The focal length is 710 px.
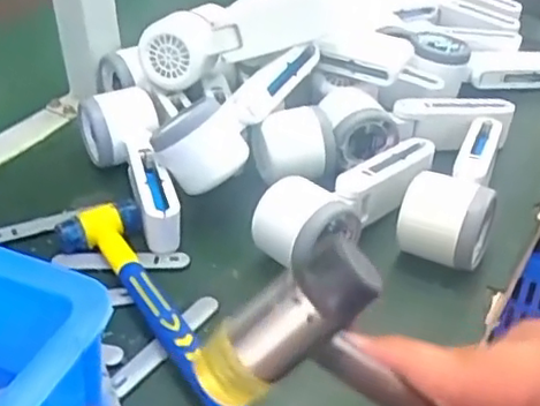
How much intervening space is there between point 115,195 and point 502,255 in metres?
0.299

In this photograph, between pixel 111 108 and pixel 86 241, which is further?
pixel 111 108

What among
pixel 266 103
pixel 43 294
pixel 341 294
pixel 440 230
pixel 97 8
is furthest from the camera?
pixel 97 8

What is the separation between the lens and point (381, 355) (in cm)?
24.4

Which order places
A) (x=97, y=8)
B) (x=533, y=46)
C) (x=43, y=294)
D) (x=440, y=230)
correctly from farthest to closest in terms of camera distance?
(x=533, y=46)
(x=97, y=8)
(x=440, y=230)
(x=43, y=294)

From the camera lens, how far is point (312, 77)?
0.617 metres

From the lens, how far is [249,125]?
1.771ft

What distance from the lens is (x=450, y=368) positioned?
24.7cm

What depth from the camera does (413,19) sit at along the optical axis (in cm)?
73.2

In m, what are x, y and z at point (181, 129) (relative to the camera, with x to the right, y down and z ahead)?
(-0.064, -0.053, 0.510)

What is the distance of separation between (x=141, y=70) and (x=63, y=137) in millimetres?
97

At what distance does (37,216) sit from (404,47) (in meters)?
0.321

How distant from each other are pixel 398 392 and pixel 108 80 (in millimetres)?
478

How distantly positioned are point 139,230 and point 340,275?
1.095ft

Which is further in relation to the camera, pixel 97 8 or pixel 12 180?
pixel 97 8

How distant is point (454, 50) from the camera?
674 mm

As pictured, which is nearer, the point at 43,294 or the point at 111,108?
the point at 43,294

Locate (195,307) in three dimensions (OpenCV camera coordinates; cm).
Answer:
(-4.9, 6.9, 46.7)

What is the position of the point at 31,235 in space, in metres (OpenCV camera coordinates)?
(-0.175, 0.024, 0.518)

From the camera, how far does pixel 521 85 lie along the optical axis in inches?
27.77

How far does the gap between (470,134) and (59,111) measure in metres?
0.371

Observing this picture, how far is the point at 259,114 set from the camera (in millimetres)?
544

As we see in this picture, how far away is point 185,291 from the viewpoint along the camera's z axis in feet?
1.615
